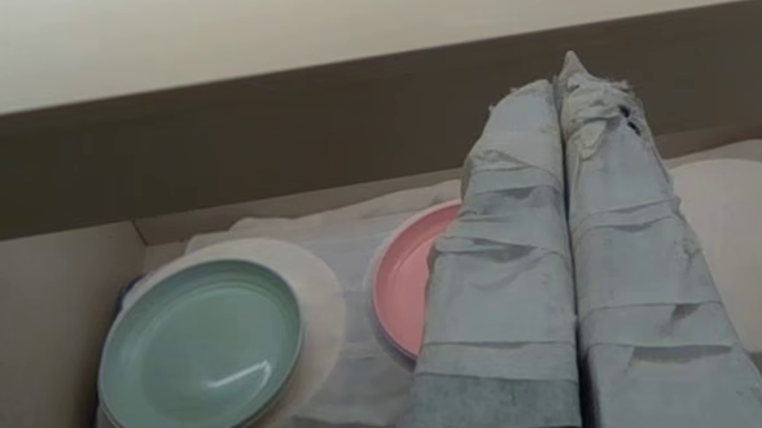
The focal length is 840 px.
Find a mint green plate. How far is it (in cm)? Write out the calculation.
Location: (202, 349)
Opposite edges: (104, 353), (300, 353)
Span in the image = 300 − 104 = 196 px
Real span ≈ 18.6 cm
Distance = focal length × real span ÷ span in the image = 840 × 18.6 ÷ 196 = 79.7 cm
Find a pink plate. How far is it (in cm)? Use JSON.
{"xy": [403, 258], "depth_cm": 83.8}
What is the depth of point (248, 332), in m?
0.79
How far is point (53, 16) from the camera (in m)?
0.49
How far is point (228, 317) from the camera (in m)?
0.81
